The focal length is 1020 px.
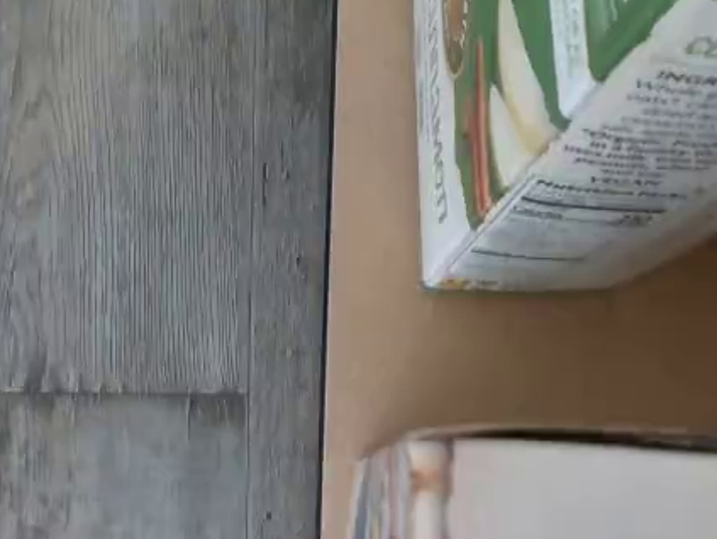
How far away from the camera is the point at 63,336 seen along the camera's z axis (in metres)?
0.394

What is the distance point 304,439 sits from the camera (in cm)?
39.0

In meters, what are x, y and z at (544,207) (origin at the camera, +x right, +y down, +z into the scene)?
(0.041, -0.014, 0.224)

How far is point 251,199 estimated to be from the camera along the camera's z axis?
0.411m

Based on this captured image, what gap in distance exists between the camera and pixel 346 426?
1.036 ft

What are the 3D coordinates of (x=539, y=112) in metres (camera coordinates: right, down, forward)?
(0.033, -0.028, 0.188)

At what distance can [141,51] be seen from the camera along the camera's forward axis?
0.422 metres

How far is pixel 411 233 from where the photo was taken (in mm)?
329

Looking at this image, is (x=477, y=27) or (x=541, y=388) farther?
(x=541, y=388)

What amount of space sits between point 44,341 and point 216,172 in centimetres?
9.4

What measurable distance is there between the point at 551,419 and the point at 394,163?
0.317 feet

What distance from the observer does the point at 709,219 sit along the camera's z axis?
9.37 inches

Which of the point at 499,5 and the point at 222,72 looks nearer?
the point at 499,5

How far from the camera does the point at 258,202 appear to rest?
41.1 centimetres

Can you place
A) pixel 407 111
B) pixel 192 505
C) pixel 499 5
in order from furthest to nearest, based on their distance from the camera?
pixel 192 505
pixel 407 111
pixel 499 5

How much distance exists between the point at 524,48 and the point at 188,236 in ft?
0.766

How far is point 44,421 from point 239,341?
0.078 m

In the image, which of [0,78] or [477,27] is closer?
[477,27]

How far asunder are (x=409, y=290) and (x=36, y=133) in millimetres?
177

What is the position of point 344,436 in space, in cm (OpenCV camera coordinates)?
(-0.4, 5.2, 31.5)

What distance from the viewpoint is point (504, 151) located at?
0.703ft

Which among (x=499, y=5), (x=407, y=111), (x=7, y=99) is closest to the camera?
(x=499, y=5)

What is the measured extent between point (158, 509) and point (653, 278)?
0.198m
